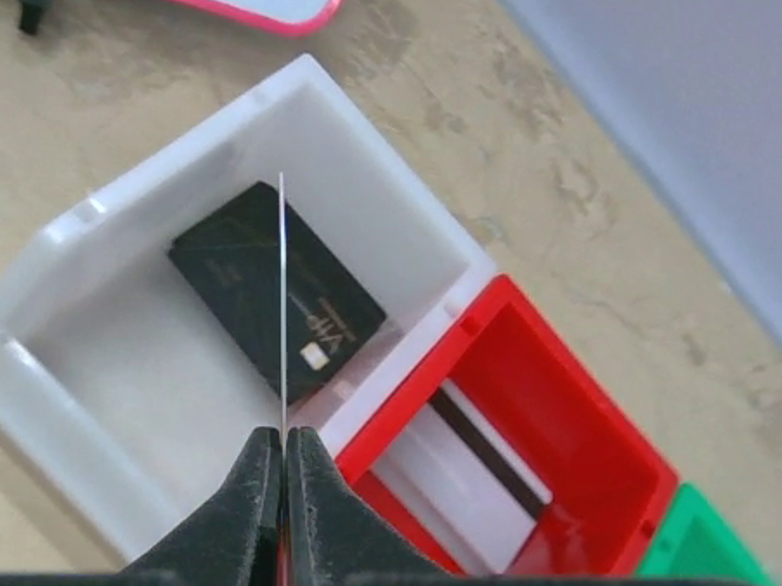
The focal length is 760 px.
- If the silvery card at <470, 474> were turned to face toward the black card at <236, 274>, which way would it face in the image, left or right?
= left
- If the camera turned away from the white bin at <65, 439> by mistake, from which edge of the view would the white bin at <65, 439> leave, left or right?
= left
- Drag the white bin at <65, 439> horizontally toward the nearest side edge of the frame. Which of its sides is at the back, right or left?
= right
- If the black card at <236, 274> tows the silvery card at <470, 474> behind it, which way is the pair heading in the image, left or right?
= left
